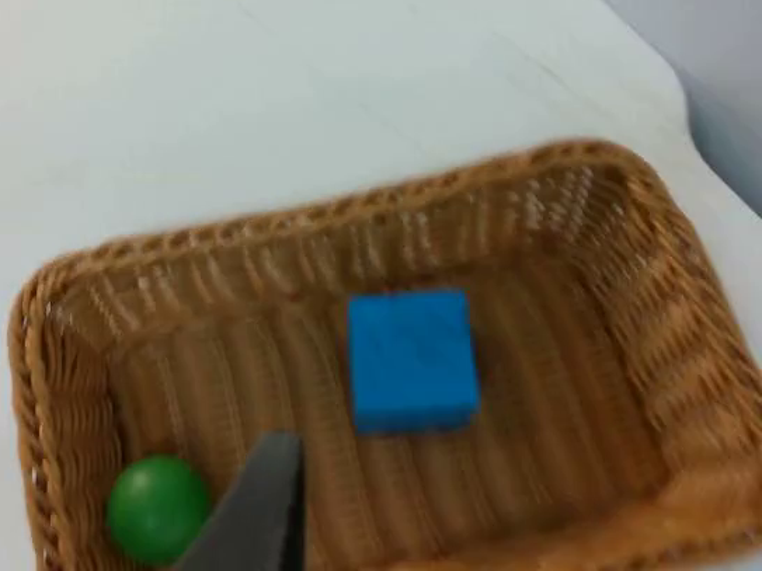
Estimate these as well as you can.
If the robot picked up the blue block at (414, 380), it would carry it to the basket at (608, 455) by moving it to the right in the frame.
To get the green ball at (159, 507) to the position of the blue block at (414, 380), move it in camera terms 0.105 m to the right, 0.051 m up and 0.001 m forward.
